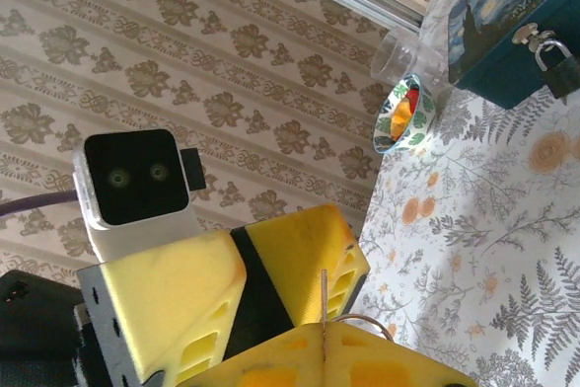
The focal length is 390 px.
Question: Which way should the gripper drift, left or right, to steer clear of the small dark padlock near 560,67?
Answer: left

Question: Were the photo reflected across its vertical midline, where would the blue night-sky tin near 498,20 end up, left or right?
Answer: left

